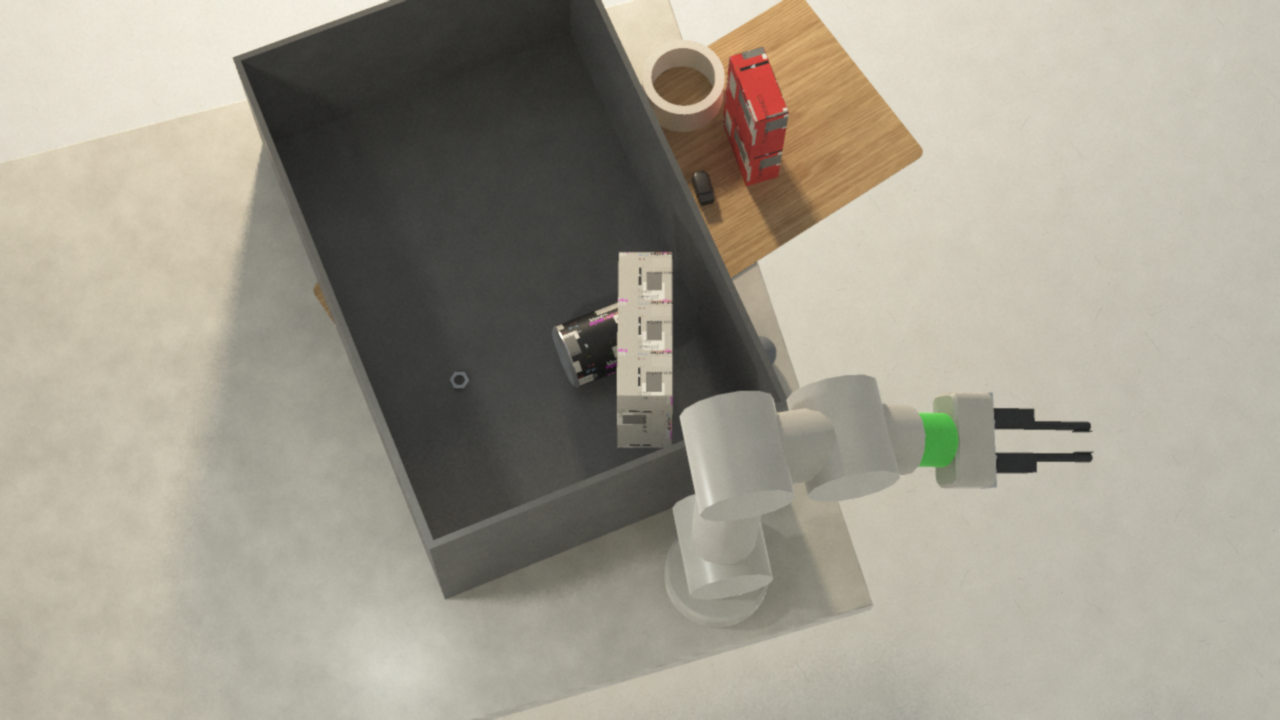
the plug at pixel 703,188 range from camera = 2.6 m
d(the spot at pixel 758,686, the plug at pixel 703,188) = 0.8 m
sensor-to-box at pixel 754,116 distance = 2.4 m
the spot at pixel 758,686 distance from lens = 3.1 m
